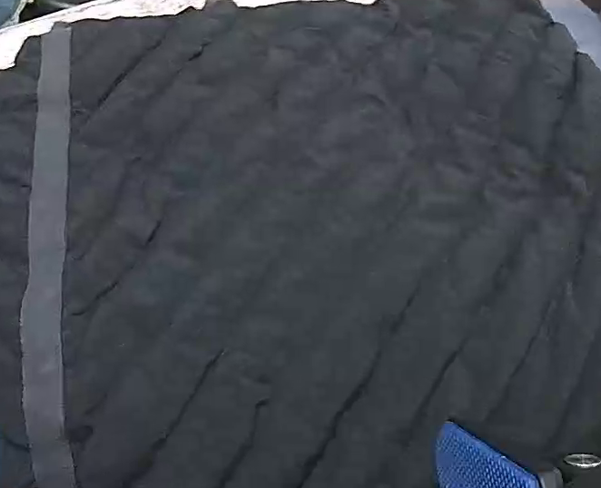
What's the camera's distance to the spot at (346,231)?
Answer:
24.8 cm.
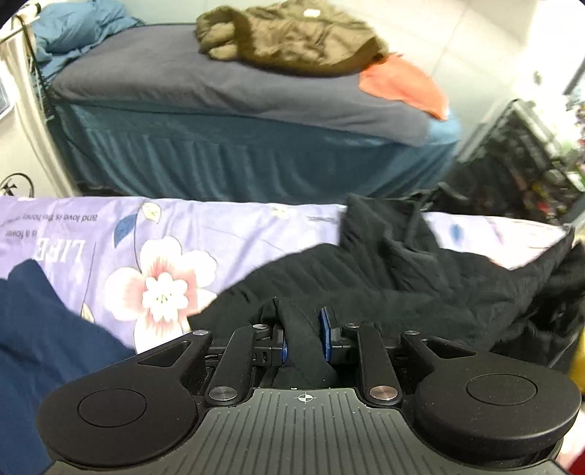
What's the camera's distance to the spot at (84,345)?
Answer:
19.3 cm.
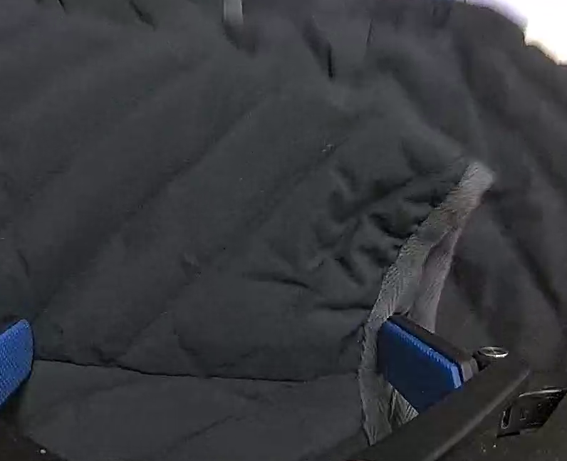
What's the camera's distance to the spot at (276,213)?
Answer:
15.9 cm.
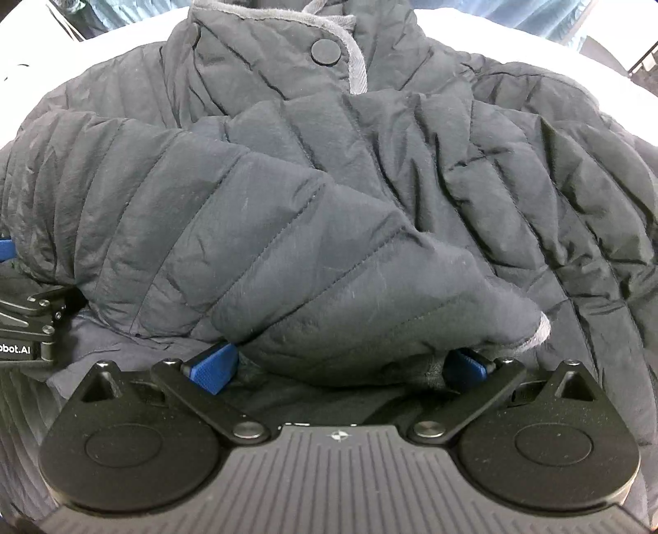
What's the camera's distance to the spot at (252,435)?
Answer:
5.5 cm.
